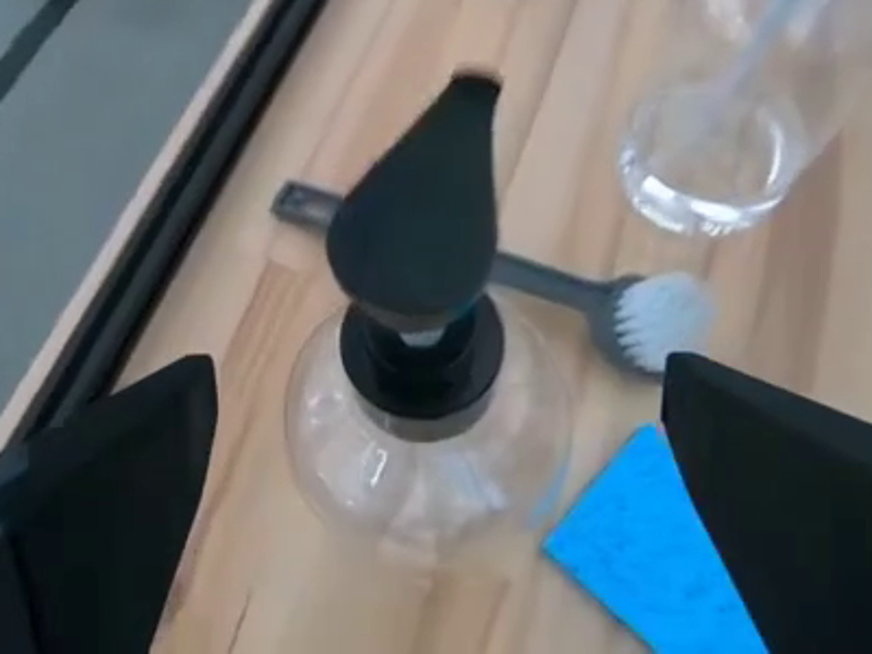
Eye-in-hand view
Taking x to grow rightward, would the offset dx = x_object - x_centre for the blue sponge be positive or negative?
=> positive
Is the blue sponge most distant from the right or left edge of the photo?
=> left
